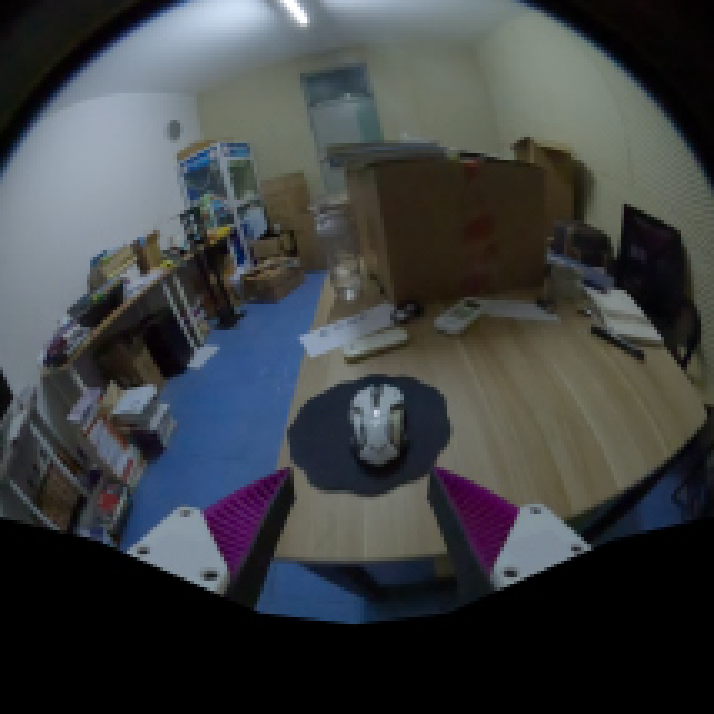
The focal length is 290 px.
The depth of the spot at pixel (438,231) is 0.54 metres.
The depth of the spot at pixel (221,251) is 2.86 metres.
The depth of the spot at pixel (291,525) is 0.28 metres.
